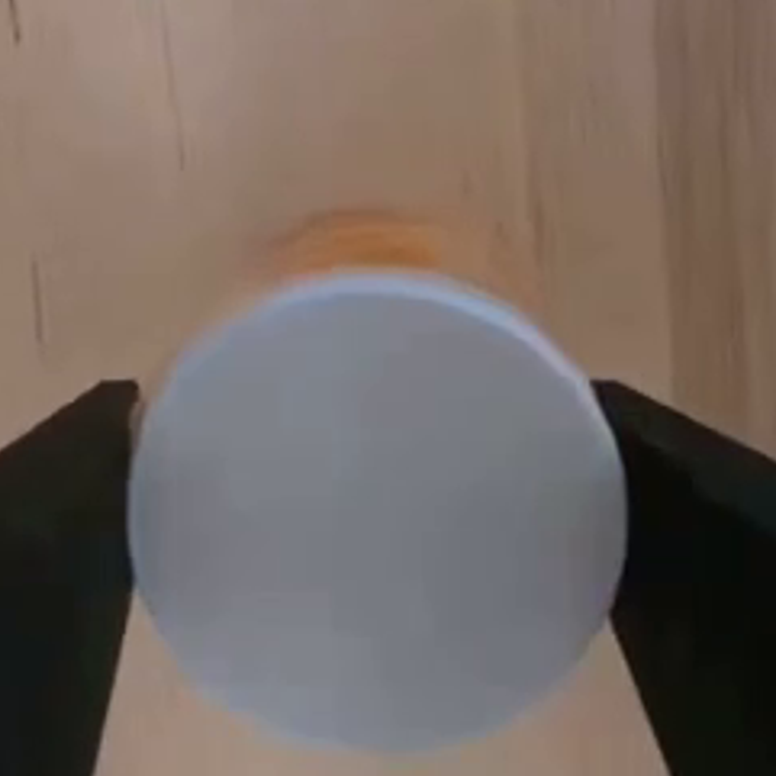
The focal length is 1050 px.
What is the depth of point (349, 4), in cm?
14.9
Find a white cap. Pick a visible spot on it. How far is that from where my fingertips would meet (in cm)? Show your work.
Where the fingertips would meet: at (372, 421), depth ≈ 10.9 cm
White cap: at (378, 478), depth ≈ 9.0 cm
Forward = object depth - fingertip depth = 9.0 - 10.9 = -1.9 cm
Right of the fingertips ≈ -0.1 cm
Down from the fingertips ≈ 0.2 cm
Total distance = √(forward² + right² + down²) = √((-1.9)² + (-0.1)² + 0.2²) = 1.9 cm
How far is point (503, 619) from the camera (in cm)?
9.1
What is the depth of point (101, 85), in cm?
15.4
